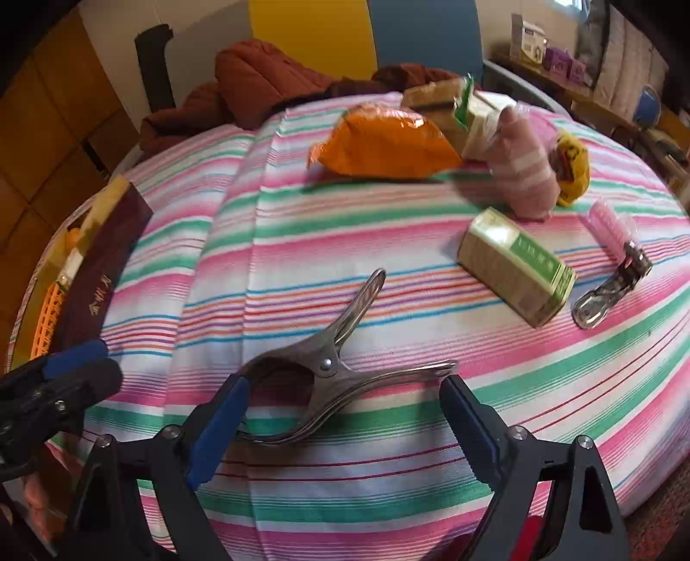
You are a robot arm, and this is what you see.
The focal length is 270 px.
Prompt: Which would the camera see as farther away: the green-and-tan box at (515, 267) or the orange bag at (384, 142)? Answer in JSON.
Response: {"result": "orange bag"}

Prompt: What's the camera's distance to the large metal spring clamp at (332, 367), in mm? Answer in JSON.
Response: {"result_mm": 115}

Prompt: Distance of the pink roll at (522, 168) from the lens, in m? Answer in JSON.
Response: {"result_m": 0.142}

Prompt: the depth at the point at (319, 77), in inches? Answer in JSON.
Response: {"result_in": 14.1}

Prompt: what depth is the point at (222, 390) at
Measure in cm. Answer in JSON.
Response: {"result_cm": 9.6}

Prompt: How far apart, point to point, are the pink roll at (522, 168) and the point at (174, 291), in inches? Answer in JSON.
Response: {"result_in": 11.1}

